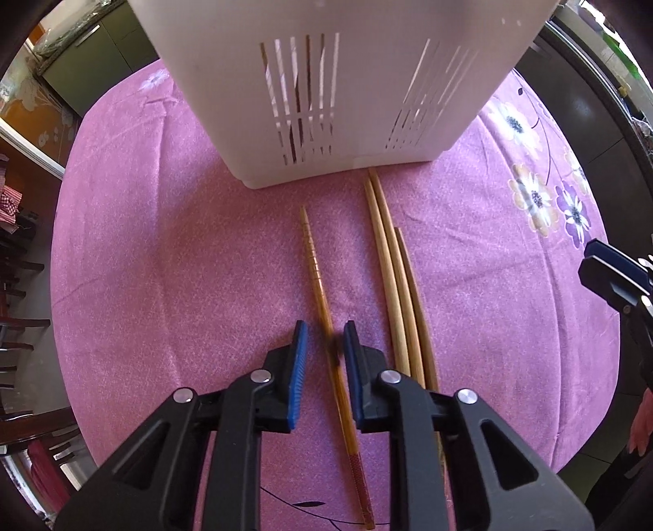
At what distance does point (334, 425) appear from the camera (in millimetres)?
119

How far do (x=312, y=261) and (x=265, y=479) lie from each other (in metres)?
0.14

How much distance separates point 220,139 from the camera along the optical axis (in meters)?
0.09

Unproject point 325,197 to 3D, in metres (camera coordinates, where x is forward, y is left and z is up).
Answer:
(0.141, -0.001, 0.041)

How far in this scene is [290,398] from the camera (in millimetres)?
73

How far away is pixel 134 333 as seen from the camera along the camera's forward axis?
12.5 centimetres

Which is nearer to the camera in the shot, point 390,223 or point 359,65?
point 359,65

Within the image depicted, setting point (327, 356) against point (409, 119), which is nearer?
point (409, 119)

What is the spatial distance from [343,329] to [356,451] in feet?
0.25

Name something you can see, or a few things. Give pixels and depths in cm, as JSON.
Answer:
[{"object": "pink flowered tablecloth", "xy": [163, 266], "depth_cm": 13.3}, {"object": "darker brown chopstick", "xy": [314, 262], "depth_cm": 13.2}, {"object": "white slotted utensil holder", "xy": [347, 82], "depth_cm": 7.1}]

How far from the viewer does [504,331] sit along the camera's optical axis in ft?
0.42

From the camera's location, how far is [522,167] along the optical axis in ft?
0.49

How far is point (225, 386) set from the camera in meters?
0.12

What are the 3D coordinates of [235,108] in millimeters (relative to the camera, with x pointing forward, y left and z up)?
(72, 31, 57)

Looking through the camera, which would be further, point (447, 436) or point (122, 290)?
point (122, 290)

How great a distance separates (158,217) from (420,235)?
167 mm

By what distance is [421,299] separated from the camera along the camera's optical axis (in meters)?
0.13

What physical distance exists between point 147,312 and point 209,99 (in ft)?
0.42
